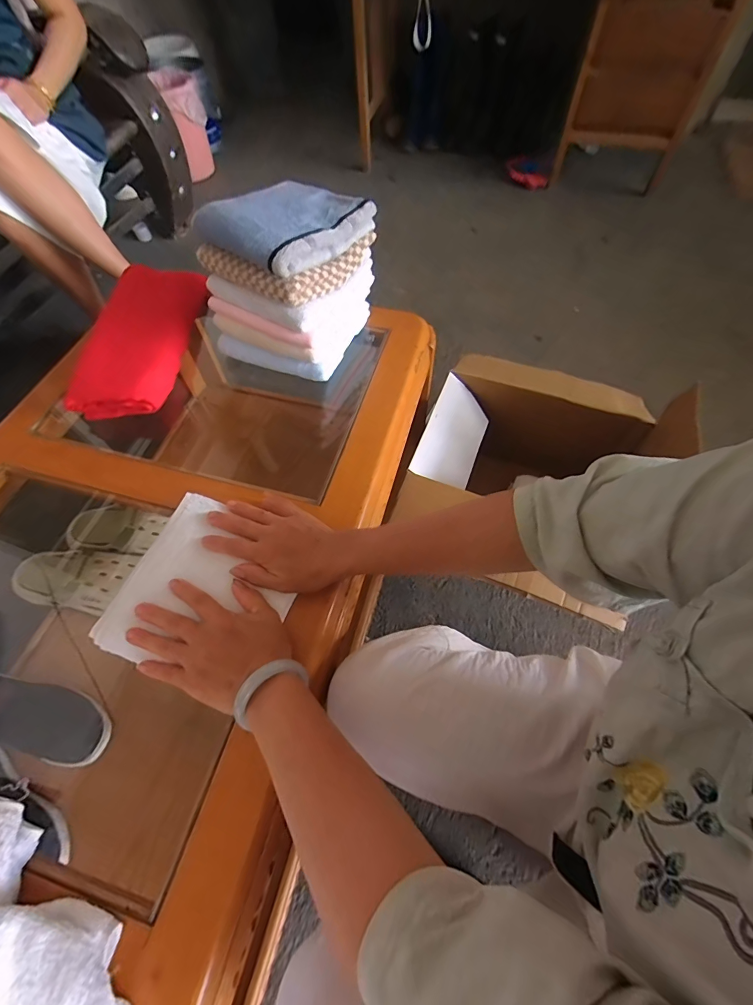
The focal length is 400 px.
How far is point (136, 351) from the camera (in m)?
0.612
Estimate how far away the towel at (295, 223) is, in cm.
53.5
